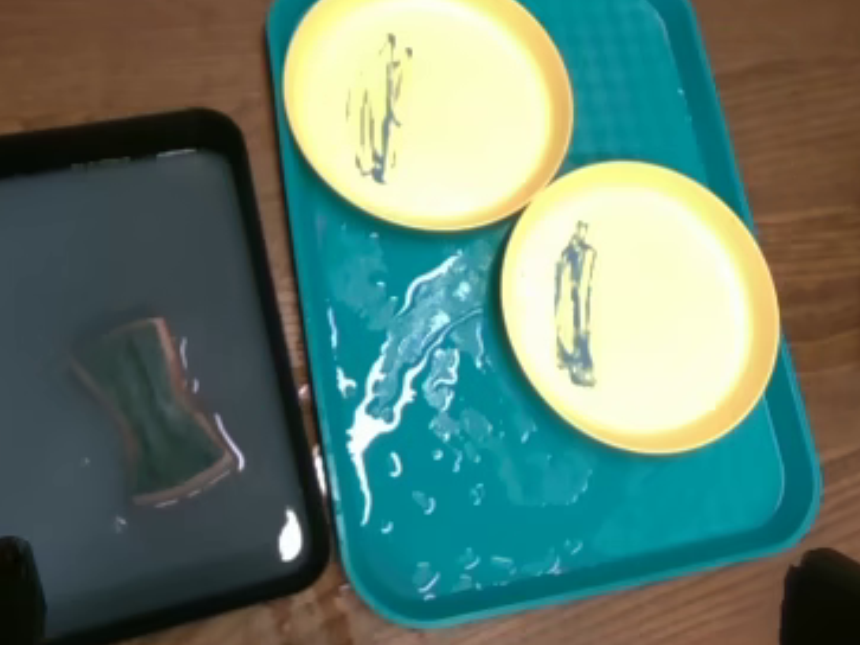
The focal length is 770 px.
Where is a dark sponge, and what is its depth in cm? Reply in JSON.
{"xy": [157, 413], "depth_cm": 42.5}
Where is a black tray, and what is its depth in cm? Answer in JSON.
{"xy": [36, 262], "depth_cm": 43.3}
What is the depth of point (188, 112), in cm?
45.4
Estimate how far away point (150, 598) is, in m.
0.402
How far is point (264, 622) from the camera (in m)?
0.414
